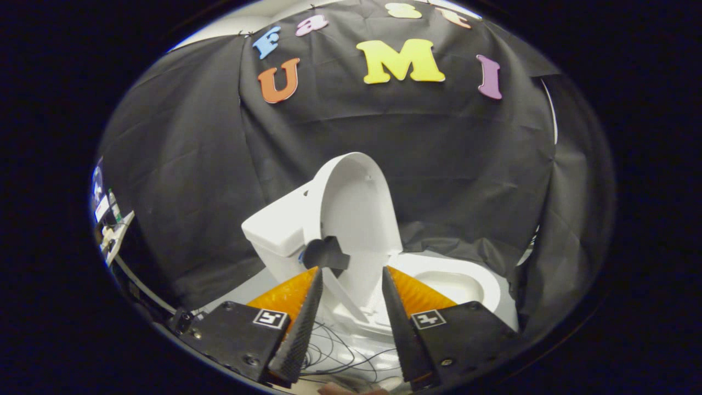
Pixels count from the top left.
[request] which one closer to camera, the point at (314,136) or the point at (457,278)?
Options: the point at (457,278) | the point at (314,136)
[reply] the point at (457,278)
[request] What's the as-the-crow-flies distance from the point at (435,270) to the point at (469,267)?
Options: 0.121 metres | 0.219 metres
[reply] 0.121 metres
[request] How far away does the point at (469,267) sit from the point where this was shot?
Options: 1.233 metres | 0.443 metres | 0.739 metres | 0.265 metres
[reply] 0.443 metres
[request] If I'm looking through this camera, how far away is the point at (255,97)?
Options: 0.371 metres | 1.716 metres | 0.798 metres
[reply] 0.798 metres
[request] Quick one: the point at (435,270) or the point at (251,293), which is farther out from the camera?
Options: the point at (251,293) | the point at (435,270)
[reply] the point at (251,293)
[request] Please tell me the depth of the point at (236,97) as seen from the camera.
Options: 0.352 metres | 0.754 metres
[reply] 0.754 metres
[request] What is the Euclidean distance between the point at (314,136) and the point at (236,97)?
Options: 0.677 metres | 1.127 metres | 0.406 metres | 1.878 metres
[reply] 0.677 metres
